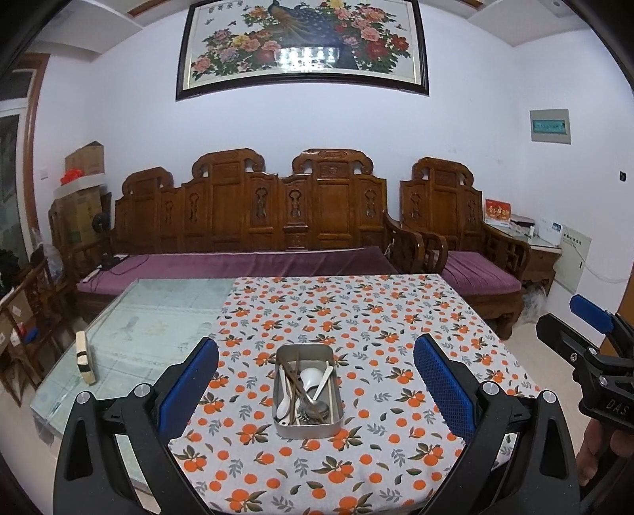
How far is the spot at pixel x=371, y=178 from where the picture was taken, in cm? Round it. Around 150cm.
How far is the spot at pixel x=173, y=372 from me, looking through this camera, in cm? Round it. That's 8cm.
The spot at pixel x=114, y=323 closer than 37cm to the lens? No
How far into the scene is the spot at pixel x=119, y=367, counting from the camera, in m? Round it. It's about 0.46m away.
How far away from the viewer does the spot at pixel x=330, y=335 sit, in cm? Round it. I'd estimate 64cm.
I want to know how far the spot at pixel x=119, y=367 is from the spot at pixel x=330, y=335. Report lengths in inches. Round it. Close to 24in.
